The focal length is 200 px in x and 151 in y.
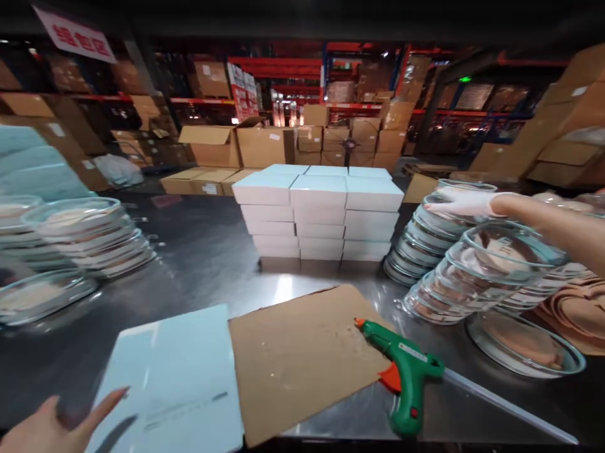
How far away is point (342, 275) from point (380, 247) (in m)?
0.209

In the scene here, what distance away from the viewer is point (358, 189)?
490 mm

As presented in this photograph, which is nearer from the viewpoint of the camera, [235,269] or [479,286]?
[479,286]

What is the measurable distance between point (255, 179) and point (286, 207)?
13.6cm

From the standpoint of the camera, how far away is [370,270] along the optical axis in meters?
0.678

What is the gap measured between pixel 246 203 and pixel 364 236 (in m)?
0.348

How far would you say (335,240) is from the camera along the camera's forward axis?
601 mm

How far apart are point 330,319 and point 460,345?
0.317m

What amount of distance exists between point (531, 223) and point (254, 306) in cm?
58.2

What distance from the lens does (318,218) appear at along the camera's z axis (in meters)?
0.545

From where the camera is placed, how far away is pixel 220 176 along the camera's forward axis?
2.061m

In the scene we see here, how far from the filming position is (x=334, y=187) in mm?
504

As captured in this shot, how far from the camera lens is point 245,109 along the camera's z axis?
25.787 feet

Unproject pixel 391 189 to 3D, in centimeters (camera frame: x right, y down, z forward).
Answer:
(23.3, -12.9, 50.3)

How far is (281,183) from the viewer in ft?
1.738

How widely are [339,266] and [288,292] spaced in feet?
0.713

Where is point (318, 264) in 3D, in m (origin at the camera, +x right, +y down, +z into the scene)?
(0.057, 0.178, 0.701)

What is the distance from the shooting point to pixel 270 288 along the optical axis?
0.597 meters

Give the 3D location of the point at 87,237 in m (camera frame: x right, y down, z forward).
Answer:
(-0.548, 0.039, 0.563)
